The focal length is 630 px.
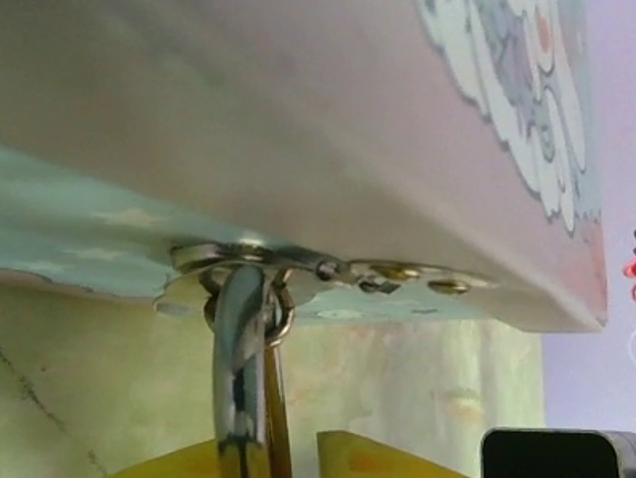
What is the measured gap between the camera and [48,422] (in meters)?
0.10

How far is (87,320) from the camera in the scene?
109 mm

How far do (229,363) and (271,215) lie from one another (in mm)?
19

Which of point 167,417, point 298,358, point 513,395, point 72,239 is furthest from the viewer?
point 513,395

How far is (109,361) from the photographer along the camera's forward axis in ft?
0.37

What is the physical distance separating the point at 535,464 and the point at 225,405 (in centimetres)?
14.3

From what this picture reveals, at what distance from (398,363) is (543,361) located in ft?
1.49

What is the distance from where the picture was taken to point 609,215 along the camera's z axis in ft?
2.15

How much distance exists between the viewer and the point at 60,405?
0.10m

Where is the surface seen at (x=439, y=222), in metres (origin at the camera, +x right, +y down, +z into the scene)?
(0.012, -0.002, 0.064)

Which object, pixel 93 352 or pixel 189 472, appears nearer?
pixel 189 472

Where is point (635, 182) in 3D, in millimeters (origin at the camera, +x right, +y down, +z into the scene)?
(320, -58, 652)

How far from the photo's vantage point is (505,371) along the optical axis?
0.44 metres

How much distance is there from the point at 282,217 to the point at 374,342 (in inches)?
6.84

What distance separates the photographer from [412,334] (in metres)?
0.27

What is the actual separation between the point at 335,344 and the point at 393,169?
150mm

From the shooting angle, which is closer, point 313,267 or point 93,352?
point 313,267

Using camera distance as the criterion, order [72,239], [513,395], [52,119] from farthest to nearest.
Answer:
[513,395] → [72,239] → [52,119]

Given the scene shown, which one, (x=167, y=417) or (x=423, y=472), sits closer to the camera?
(x=423, y=472)

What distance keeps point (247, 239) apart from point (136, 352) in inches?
2.49

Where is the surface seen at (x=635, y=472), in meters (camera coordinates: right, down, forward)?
(0.084, 0.062, 0.173)

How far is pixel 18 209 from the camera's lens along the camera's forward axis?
56 millimetres

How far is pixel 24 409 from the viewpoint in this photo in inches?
3.79
